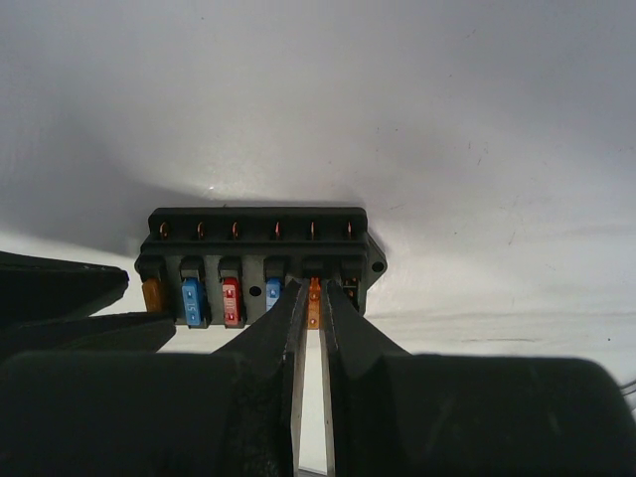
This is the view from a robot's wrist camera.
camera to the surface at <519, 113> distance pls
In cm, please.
Around 15.4 centimeters.

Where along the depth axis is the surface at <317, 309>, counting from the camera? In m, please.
The camera is 0.154 meters from the surface at <317, 309>.

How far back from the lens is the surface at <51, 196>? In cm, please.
Close to 17.2 centimeters.

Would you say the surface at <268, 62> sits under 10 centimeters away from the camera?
No

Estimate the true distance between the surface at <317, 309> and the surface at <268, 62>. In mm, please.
Just about 96 millimeters.

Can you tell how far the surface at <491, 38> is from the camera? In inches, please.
It's 5.6 inches away.

